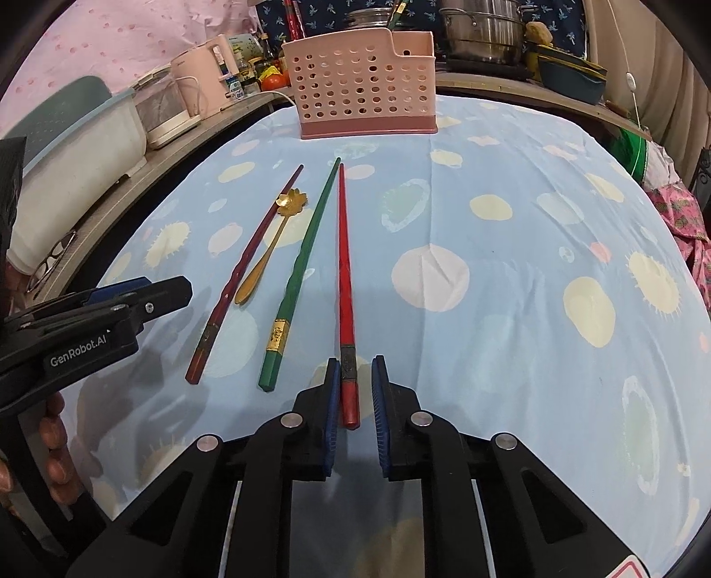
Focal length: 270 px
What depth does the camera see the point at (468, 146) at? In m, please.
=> approximately 0.255 metres
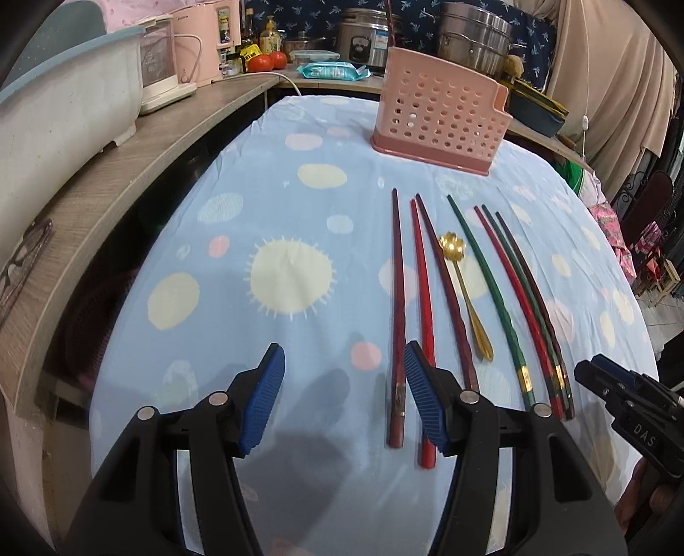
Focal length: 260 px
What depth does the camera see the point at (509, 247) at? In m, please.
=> approximately 0.234 metres
